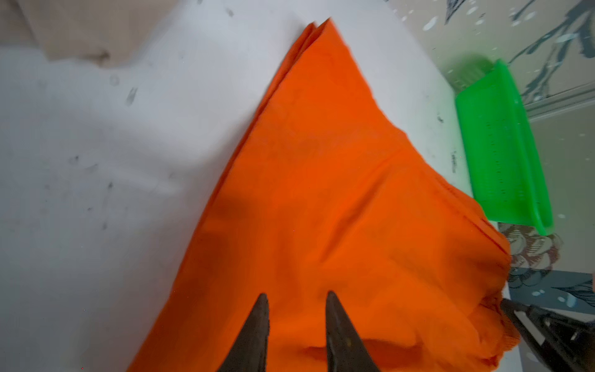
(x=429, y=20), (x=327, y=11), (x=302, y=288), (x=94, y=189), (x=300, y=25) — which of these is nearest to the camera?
(x=94, y=189)

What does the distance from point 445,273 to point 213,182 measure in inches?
13.32

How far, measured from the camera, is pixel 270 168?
15.8cm

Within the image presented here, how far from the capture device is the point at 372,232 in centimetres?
21.4

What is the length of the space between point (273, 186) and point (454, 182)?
44.2 centimetres

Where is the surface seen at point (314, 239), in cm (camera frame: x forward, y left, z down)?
(17.1, -1.5, 4.4)

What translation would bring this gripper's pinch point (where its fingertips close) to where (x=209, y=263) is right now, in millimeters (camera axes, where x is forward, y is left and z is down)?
(28, 50, -6)

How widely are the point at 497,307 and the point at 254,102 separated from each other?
454 mm

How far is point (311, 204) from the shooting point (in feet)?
0.574

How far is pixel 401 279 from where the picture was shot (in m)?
0.223

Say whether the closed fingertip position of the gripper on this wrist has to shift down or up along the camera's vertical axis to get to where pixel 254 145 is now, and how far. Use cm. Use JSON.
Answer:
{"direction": "up", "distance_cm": 7.6}

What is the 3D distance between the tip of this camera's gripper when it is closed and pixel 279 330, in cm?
6.5

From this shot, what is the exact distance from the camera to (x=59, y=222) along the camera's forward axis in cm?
9.8

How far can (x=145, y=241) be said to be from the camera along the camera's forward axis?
0.381 ft

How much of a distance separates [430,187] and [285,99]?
253 mm

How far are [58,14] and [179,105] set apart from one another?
59 mm

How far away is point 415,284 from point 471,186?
1.317ft

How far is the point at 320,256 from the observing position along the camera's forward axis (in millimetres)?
171

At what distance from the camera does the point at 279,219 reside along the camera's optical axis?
154 mm

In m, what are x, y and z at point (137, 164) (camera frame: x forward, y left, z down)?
(0.120, 0.091, -0.009)

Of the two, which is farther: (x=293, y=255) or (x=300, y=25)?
(x=300, y=25)

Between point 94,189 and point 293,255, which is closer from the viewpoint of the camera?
point 94,189

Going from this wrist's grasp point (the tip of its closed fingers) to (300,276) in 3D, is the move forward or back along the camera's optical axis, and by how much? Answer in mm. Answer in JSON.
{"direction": "forward", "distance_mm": 61}

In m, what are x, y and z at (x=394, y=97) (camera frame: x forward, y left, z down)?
(0.335, -0.158, -0.126)

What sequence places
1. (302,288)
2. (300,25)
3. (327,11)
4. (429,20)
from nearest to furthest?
(302,288) → (300,25) → (327,11) → (429,20)

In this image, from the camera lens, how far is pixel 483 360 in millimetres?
301

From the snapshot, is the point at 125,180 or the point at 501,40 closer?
the point at 125,180
